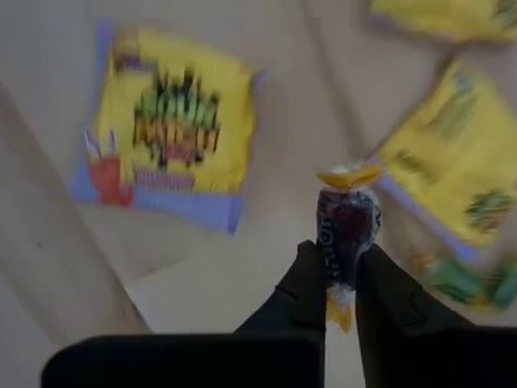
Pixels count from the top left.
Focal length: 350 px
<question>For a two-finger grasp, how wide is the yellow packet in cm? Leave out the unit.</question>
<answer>6.6</answer>
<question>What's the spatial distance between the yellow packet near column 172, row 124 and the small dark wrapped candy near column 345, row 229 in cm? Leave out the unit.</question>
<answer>9.3</answer>
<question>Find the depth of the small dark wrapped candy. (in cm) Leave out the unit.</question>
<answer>9.5</answer>
